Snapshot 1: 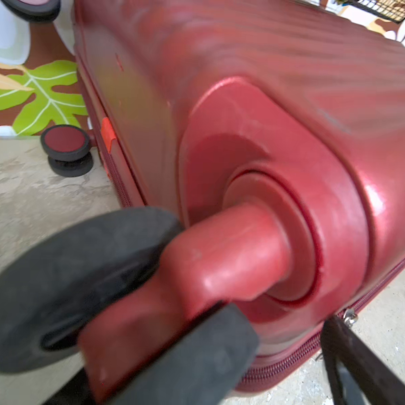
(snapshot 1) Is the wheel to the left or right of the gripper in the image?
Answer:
left
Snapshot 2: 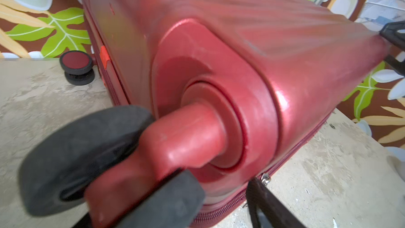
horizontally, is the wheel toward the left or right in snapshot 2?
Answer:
left
